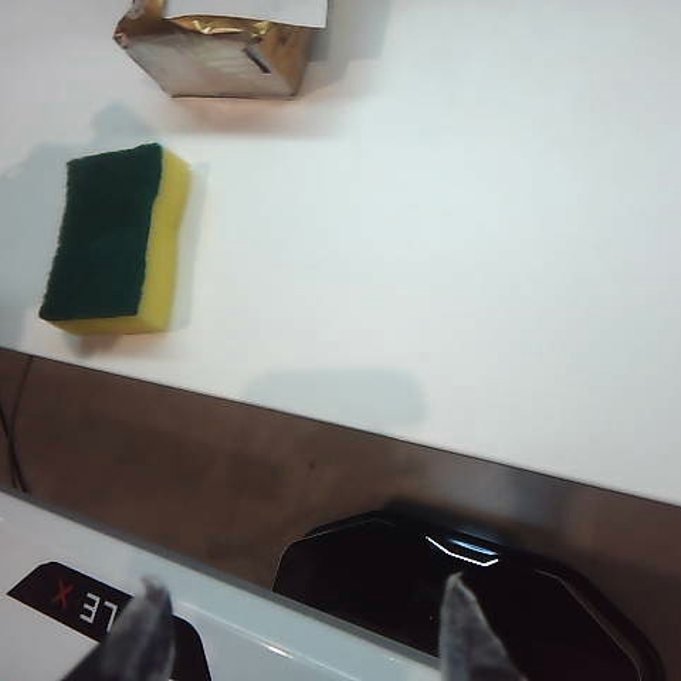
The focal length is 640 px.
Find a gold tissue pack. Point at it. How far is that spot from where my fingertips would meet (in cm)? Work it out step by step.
Where the fingertips would meet: pixel (309, 589), depth ≈ 9.6 cm
Gold tissue pack: pixel (196, 56), depth ≈ 35.6 cm
Forward = object depth - fingertip depth = 35.6 - 9.6 = 26.0 cm
Right of the fingertips ≈ -8.6 cm
Down from the fingertips ≈ -19.2 cm
Straight-line distance = √(forward² + right² + down²) = √(26.0² + (-8.6)² + (-19.2)²) = 33.4 cm
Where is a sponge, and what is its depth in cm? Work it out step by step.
Position in the image: (111, 284)
Edges: (102, 332), (128, 149)
Size in pixels = √((128 - 102)² + (332 - 149)²) = 185 px
Physical size ≈ 10.6 cm
Distance from the camera = focal length × physical size / size in pixels = 640 × 10.6 / 185 = 36.7 cm
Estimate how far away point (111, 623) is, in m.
0.335
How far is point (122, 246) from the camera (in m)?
0.361
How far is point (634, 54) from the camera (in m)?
0.294
